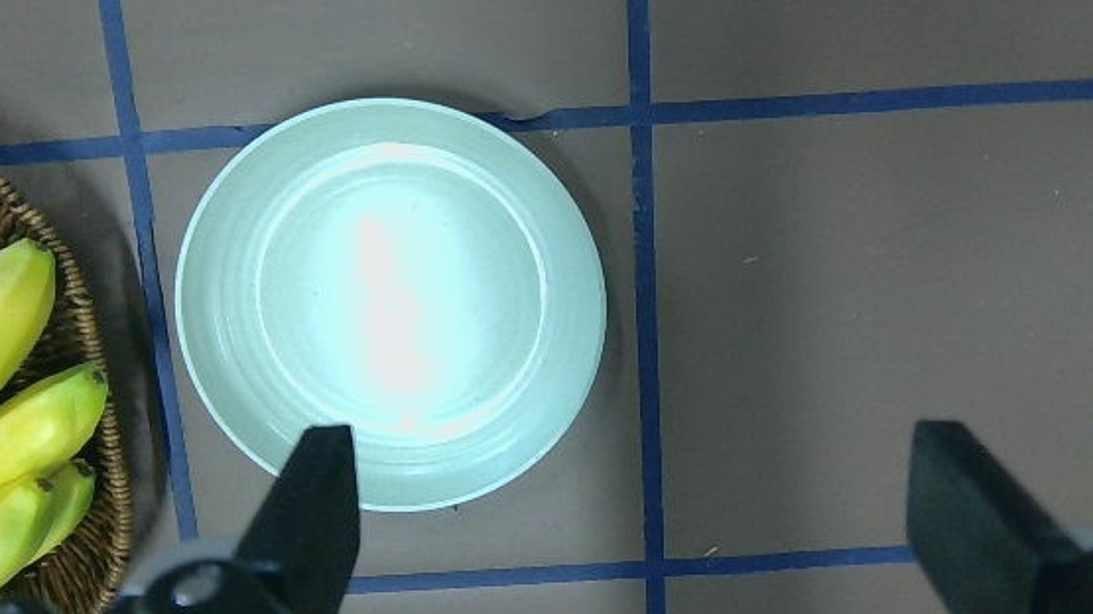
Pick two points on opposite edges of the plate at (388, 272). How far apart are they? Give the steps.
True span ~ 19.6 cm
Edges: (187, 227), (593, 374)
Span in the image = sqrt((593 - 187)**2 + (374 - 227)**2) = 432 px
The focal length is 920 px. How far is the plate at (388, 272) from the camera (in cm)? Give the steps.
Distance = focal length * true span / span in the image = 920 * 19.6 / 432 = 41.7 cm
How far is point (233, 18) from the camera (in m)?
0.42
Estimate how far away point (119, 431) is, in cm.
45.9
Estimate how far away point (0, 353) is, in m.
0.38
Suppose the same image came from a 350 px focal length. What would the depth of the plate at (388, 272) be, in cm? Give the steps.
Distance = focal length * true span / span in the image = 350 * 19.6 / 432 = 15.9 cm
